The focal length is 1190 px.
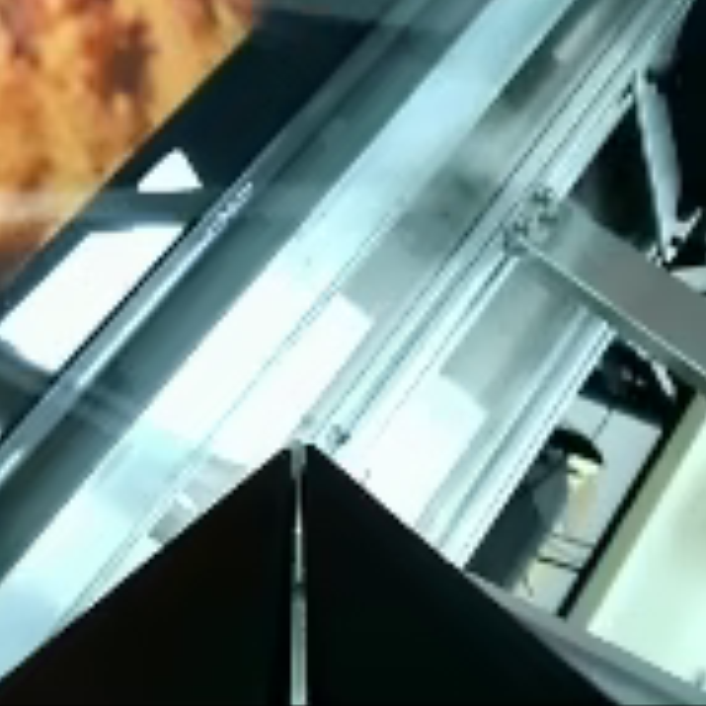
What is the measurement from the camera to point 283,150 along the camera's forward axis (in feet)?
1.50

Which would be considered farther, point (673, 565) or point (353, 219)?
point (673, 565)

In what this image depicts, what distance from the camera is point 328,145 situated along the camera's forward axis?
0.47 m

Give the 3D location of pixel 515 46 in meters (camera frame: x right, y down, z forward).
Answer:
(0.075, -0.141, 0.545)

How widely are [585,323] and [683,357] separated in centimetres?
20.2

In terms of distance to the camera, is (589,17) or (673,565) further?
(673,565)

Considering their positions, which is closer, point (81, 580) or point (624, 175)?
point (81, 580)

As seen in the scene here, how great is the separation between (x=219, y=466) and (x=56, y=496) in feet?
0.26

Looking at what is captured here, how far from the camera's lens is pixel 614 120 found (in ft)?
2.01

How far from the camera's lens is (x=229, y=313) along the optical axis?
45.0cm

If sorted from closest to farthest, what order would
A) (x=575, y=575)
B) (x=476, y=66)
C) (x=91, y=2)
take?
1. (x=91, y=2)
2. (x=476, y=66)
3. (x=575, y=575)

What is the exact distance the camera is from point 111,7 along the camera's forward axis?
37.1 centimetres

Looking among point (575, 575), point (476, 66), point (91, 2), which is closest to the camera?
point (91, 2)

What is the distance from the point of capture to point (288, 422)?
49.7 cm

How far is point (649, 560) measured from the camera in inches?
31.25

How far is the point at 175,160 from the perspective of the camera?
415 millimetres

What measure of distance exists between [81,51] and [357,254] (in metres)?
0.17

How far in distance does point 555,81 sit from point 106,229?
27.4cm

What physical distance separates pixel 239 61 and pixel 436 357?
0.587 feet

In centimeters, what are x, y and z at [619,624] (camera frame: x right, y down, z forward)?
(17.3, 17.7, 79.0)

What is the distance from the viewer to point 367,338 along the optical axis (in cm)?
52.5

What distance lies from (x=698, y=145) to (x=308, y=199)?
0.941ft

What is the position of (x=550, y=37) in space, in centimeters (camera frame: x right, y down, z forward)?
(9.5, -15.2, 56.9)
